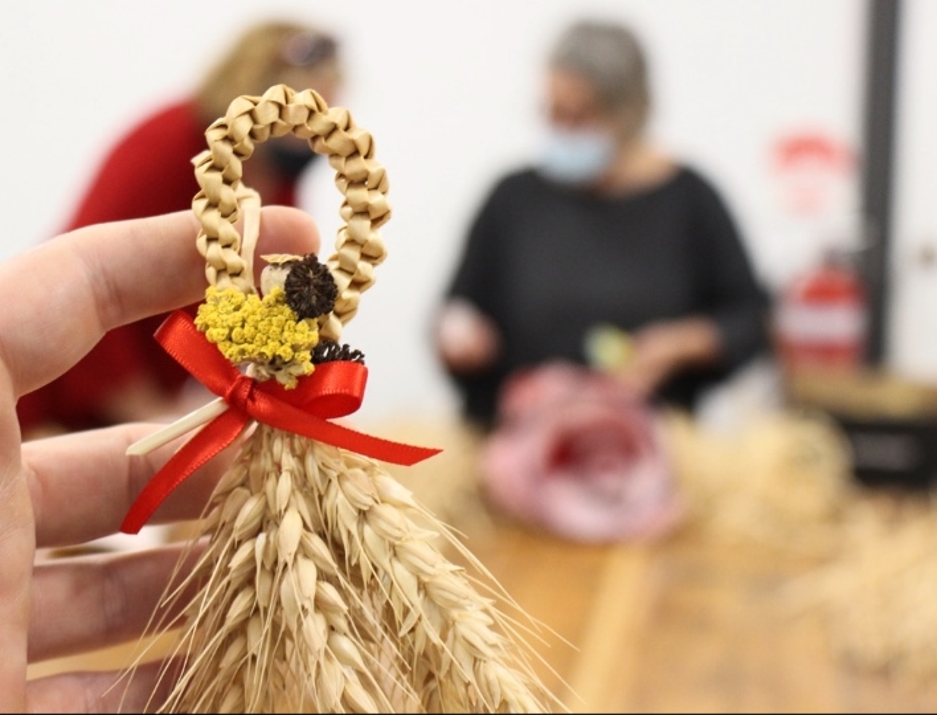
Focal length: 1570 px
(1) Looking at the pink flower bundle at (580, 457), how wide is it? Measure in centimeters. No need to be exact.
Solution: 20 centimeters
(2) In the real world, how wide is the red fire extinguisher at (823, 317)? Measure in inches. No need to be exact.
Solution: 6 inches
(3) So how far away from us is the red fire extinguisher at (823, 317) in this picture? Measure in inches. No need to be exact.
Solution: 99 inches
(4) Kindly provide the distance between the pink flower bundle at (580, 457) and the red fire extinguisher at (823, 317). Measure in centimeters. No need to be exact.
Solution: 73 centimeters
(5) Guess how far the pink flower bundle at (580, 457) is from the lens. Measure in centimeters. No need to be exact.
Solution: 195 centimeters
